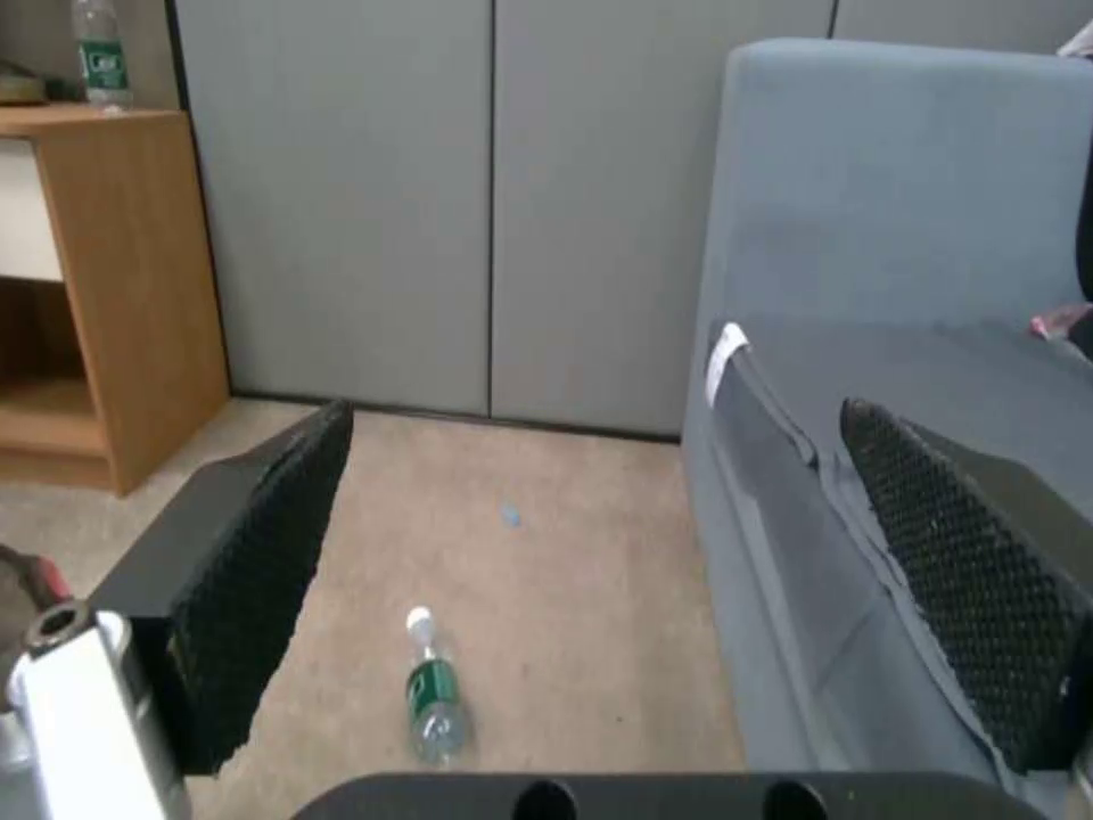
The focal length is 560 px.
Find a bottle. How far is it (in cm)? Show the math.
Pixel: (438, 719)
Endpoints: (406, 688), (456, 682)
Size in pixels = √((456 − 406)² + (688 − 682)²) = 50 px
Real size ≈ 5.4 cm
Distance from the camera = focal length × real size / size in pixels = 560 × 5.4 / 50 = 60.5 cm
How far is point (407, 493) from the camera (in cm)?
97.3
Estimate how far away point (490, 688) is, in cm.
68.3
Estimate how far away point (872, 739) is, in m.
0.353
